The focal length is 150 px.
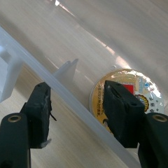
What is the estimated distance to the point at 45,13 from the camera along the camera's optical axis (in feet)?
0.632

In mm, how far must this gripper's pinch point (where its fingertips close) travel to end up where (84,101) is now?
64

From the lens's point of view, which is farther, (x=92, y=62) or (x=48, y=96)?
(x=92, y=62)

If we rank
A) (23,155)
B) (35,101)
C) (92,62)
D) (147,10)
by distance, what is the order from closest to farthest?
(23,155)
(35,101)
(92,62)
(147,10)

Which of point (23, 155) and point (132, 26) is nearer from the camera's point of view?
point (23, 155)

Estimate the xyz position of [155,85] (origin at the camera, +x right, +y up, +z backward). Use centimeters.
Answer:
(6.9, -0.2, -15.9)

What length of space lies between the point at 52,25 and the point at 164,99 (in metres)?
0.161

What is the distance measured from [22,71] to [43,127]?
121mm

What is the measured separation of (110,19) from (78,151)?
165 mm

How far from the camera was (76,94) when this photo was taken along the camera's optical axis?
175 millimetres

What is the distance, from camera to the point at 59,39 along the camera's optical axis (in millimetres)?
188

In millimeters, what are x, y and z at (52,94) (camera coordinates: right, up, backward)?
(-36, -12, -171)

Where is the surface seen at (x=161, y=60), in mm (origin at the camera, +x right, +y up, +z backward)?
(93, 29, -198)

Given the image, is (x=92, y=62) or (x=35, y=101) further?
(x=92, y=62)

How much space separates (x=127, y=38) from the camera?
7.81 inches

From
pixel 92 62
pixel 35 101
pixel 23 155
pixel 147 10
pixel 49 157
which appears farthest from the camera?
pixel 147 10

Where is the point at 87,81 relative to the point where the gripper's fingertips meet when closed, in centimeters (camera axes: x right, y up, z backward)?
(1.0, 0.9, -6.8)

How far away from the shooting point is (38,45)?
18.3cm

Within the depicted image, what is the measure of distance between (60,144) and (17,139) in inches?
4.56

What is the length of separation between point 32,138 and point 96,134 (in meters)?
0.108

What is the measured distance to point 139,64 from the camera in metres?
0.193

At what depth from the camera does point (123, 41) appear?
0.197 metres

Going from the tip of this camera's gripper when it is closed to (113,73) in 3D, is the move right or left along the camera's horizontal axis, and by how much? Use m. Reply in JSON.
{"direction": "right", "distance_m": 0.035}

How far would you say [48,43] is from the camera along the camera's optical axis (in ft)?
0.607

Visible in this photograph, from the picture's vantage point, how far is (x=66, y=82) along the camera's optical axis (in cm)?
17.7

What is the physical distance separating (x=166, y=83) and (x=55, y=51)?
0.137m

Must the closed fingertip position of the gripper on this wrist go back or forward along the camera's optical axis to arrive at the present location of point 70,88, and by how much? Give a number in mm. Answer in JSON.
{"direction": "forward", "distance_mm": 63}
